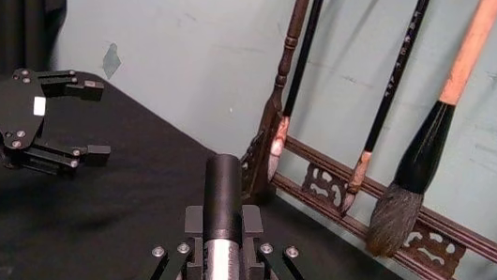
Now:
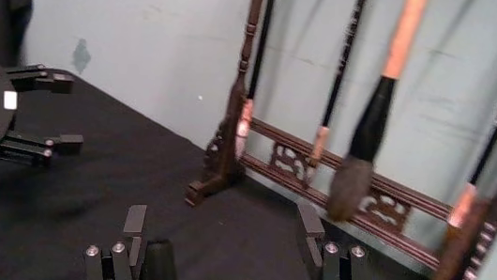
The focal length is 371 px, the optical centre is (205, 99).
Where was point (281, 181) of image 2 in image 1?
[315, 206]
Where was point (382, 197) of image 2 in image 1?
[430, 234]
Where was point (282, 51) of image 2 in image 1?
[322, 66]
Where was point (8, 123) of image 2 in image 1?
[36, 130]
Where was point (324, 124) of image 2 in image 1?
[368, 148]
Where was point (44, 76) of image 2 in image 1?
[75, 82]
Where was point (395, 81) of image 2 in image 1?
[452, 107]
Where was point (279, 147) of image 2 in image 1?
[315, 170]
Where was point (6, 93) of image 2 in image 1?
[35, 98]
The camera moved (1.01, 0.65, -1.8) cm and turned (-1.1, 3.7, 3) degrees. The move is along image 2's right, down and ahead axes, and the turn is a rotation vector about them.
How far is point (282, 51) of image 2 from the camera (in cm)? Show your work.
In image 1: (322, 66)
Lens distortion: small
With the camera's turn undone = (322, 66) rotated by (1.1, -3.7, -3) degrees = (294, 54)
Shift in x = 294 - 282 = 12 px
Pixels from centre = 294 - 205 = 89 px
Depth = (focal length * move right - pixels from centre * move ahead) / shift = (371 * 1.01 - 89 * (-1.8)) / 12 = (374.71 - (-160.2)) / 12 = 534.91 / 12 = 44.6 cm
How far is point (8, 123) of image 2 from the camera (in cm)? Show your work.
In image 1: (36, 130)
Lens distortion: small
With the camera's turn undone = (36, 130) rotated by (1.1, -3.7, -3) degrees = (8, 133)
Shift in y = 133 - 123 = 10 px
Pixels from centre = 133 - 99 = 34 px
Depth = (focal length * move down - pixels from centre * move ahead) / shift = (371 * 0.65 - 34 * (-1.8)) / 10 = (241.15 - (-61.2)) / 10 = 302.35 / 10 = 30.2 cm
